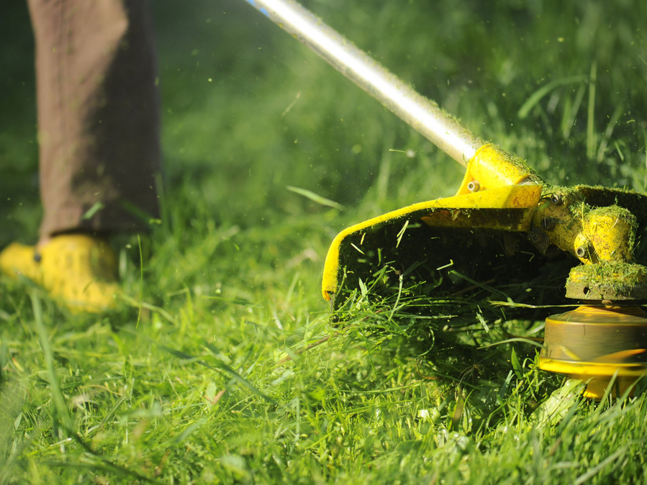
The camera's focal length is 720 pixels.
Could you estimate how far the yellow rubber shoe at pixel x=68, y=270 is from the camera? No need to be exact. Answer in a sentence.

The photo places the yellow rubber shoe at pixel x=68, y=270 at a depth of 1048 millimetres.

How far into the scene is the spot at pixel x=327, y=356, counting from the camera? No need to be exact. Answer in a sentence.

The spot at pixel x=327, y=356 lies at roughly 737 millimetres from the camera.

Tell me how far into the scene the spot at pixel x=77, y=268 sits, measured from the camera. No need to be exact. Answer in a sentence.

The estimated depth of the spot at pixel x=77, y=268 from the camera is 1049 millimetres.

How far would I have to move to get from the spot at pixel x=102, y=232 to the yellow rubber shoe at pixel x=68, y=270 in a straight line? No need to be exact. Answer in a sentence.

The yellow rubber shoe at pixel x=68, y=270 lies at a distance from the spot at pixel x=102, y=232 of about 76 millimetres.

